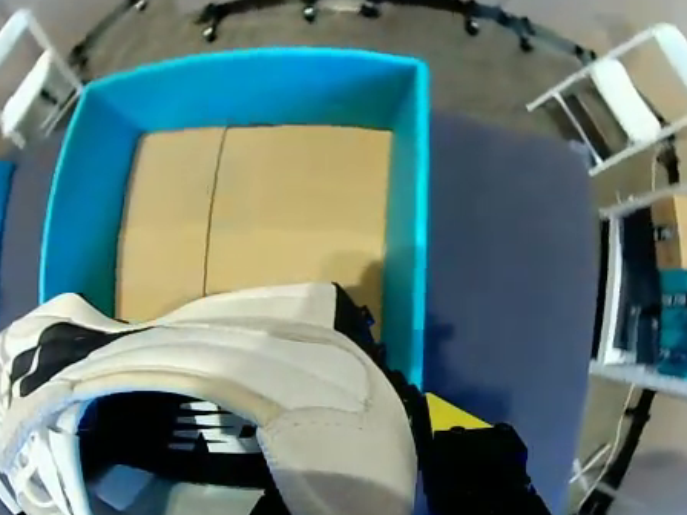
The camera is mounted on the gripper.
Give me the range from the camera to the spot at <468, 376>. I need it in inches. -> Roughly 13.9 inches.
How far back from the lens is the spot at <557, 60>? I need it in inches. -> Approximately 51.4 inches.
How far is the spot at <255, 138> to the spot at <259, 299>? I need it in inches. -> I'd say 12.2 inches.
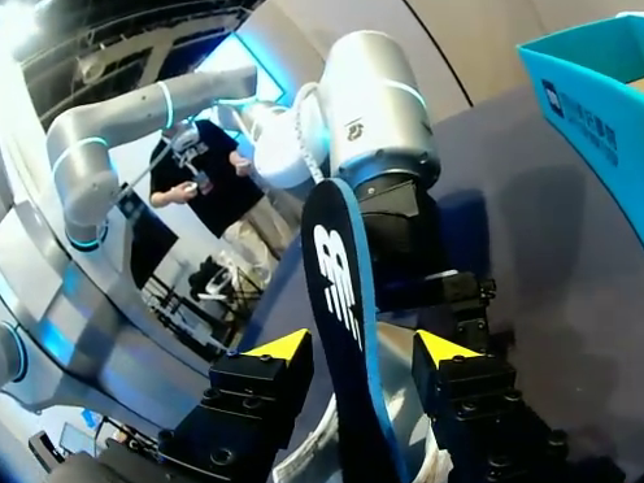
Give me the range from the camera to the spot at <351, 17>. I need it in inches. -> Roughly 45.3 inches.
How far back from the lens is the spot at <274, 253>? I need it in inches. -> Approximately 62.1 inches.
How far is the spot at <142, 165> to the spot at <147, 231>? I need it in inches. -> I'd say 24.8 inches.
